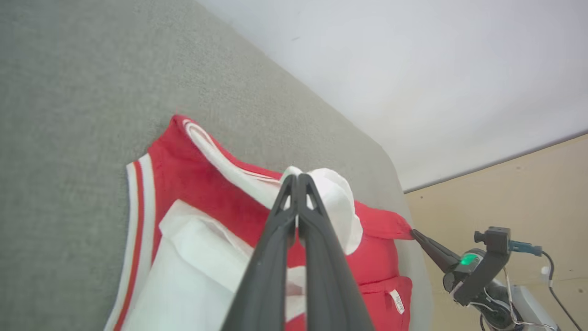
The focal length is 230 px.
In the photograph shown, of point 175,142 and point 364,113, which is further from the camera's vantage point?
point 364,113

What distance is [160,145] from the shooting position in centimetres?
18.6

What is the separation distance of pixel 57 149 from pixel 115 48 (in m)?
0.118

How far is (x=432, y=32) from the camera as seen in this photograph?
20.74 inches

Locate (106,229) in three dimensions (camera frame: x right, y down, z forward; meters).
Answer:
(-0.121, 0.035, 0.140)

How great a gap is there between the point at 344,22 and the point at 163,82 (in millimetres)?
427

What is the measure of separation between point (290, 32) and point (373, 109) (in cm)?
38.3

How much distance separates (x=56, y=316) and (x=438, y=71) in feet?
2.786

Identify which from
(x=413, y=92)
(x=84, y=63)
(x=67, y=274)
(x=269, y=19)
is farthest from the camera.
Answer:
(x=413, y=92)

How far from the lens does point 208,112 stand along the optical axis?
244 millimetres

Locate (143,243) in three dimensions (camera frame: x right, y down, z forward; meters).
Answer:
(-0.105, 0.048, 0.152)

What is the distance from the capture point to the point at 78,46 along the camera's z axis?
173 millimetres

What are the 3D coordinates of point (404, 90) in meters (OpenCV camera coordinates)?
(0.345, -0.262, 0.680)

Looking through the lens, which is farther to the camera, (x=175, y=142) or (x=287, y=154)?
(x=287, y=154)

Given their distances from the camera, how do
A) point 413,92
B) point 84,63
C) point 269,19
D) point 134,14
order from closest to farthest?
point 84,63
point 134,14
point 269,19
point 413,92

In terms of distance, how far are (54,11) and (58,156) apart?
0.468 ft

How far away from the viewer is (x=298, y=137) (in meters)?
0.361

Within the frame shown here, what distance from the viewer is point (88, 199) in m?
0.139

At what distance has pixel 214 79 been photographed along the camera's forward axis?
0.279 meters

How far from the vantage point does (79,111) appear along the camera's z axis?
0.154 m

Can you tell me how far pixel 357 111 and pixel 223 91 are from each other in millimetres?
549

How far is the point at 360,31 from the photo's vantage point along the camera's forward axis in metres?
0.498
